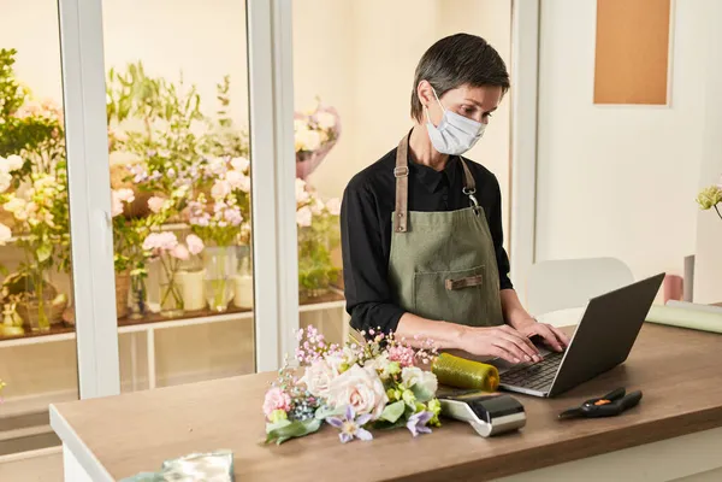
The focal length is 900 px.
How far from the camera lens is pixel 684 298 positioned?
334cm

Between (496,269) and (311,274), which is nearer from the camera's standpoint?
(496,269)

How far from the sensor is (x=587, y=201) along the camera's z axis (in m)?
3.96

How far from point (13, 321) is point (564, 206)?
7.79ft

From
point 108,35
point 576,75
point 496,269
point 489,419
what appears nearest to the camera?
point 489,419

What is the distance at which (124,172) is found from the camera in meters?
3.31

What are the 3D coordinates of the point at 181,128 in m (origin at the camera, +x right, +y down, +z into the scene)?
(-0.68, -0.42, 3.40)

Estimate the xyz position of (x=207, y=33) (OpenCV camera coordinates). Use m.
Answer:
(-0.58, -0.78, 3.39)

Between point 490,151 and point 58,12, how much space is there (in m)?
1.97

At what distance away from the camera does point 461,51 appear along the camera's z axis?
2109 mm

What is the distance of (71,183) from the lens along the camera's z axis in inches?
125

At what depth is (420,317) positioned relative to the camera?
2.11 metres

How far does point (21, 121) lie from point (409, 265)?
1.65 meters

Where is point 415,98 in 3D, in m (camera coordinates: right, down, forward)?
(0.14, -0.35, 2.24)

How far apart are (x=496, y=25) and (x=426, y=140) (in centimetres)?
201

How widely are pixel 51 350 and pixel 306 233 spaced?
1.07 m

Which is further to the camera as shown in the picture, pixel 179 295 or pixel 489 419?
pixel 179 295

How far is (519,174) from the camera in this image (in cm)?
416

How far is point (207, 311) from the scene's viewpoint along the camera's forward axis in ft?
11.7

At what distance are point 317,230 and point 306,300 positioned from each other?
292mm

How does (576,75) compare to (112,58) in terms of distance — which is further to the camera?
(576,75)

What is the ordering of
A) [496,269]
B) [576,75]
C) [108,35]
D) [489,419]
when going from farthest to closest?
[576,75], [108,35], [496,269], [489,419]

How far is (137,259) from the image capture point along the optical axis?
3.37m
